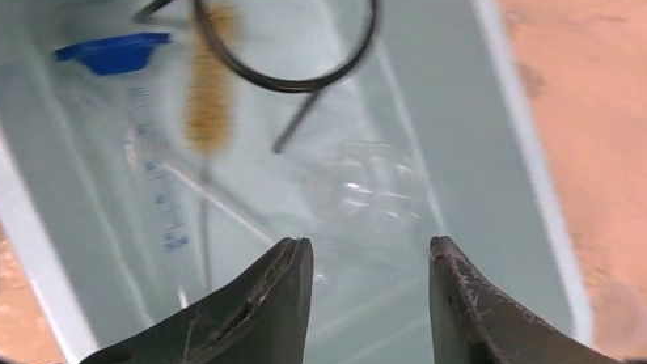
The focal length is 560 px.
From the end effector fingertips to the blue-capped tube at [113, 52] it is 21 cm.
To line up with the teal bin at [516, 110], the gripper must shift right.
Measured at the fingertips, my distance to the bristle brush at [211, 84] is 23 cm.
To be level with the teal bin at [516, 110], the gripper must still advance 11 cm.
